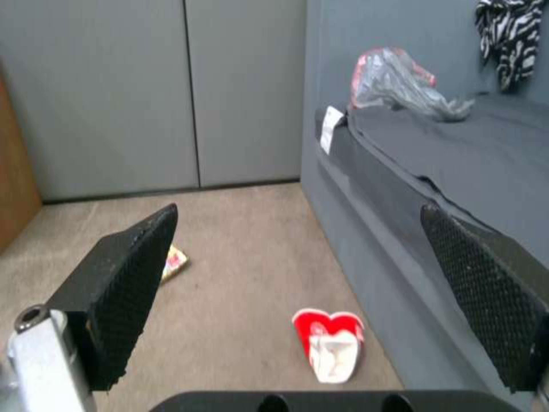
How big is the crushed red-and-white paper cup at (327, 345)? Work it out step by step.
Real size: about 12.2 cm
Opposite edges: (302, 345), (360, 345)
Size in pixels = 360 - 302 = 58 px
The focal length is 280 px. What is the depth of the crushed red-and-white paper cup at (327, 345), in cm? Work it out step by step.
Depth = focal length * real size / size in pixels = 280 * 12.2 / 58 = 58.9 cm
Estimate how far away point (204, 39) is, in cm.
98.6
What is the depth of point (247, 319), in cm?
68.3
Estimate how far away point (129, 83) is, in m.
0.988
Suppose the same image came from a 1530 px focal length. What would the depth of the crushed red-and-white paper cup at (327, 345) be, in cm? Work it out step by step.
Depth = focal length * real size / size in pixels = 1530 * 12.2 / 58 = 321.8 cm
